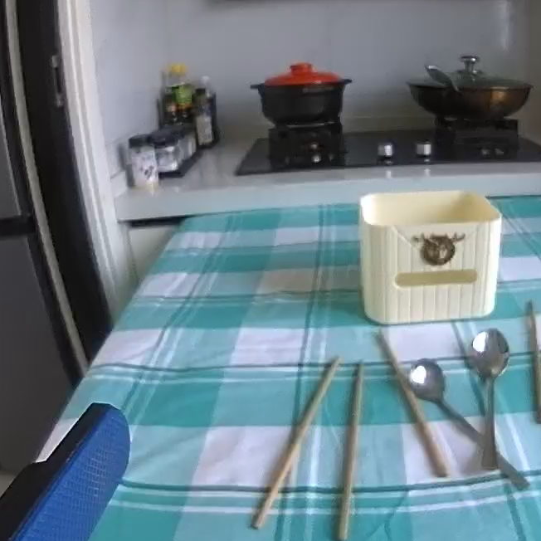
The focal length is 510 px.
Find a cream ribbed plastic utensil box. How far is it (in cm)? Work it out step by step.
Location: (429, 251)
Endpoints: (361, 259), (498, 255)
Span in the image = √((498 - 361)² + (259 - 255)²) = 137 px
Real span ≈ 16.0 cm
Depth = focal length · real span / span in the image = 510 · 16.0 / 137 = 59.6 cm
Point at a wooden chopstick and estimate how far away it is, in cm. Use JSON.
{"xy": [304, 423], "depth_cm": 44.9}
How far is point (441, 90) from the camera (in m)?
1.13
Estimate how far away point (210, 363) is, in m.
0.55
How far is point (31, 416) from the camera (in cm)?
114.0
